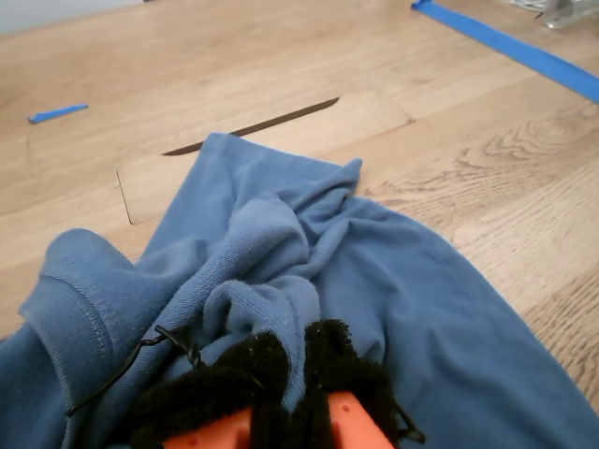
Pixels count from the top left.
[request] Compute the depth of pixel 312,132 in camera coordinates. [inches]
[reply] 13.6 inches, roughly.
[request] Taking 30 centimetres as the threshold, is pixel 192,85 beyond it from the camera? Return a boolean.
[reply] true
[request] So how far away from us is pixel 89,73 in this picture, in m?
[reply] Maybe 0.477 metres.
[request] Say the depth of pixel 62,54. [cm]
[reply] Approximately 53.1 centimetres.
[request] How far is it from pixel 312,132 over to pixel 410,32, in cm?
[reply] Around 28.8 centimetres.
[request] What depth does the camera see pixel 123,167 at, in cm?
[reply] I'd estimate 32.9 centimetres.
